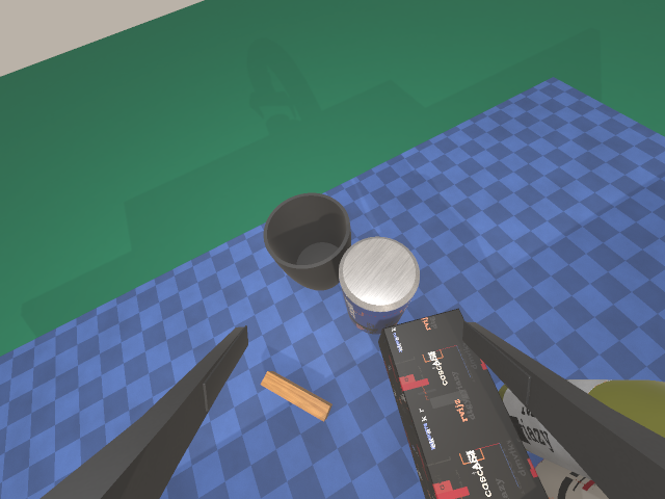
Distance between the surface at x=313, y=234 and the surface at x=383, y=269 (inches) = 6.1
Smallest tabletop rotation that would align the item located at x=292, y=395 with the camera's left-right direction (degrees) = 25
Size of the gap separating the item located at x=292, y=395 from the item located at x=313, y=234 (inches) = 3.9
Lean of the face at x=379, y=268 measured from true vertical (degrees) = 90
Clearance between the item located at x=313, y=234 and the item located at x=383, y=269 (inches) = 0.4
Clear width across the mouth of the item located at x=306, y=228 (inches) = 3.2
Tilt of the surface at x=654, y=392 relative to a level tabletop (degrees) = 65
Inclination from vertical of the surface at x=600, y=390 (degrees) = 0
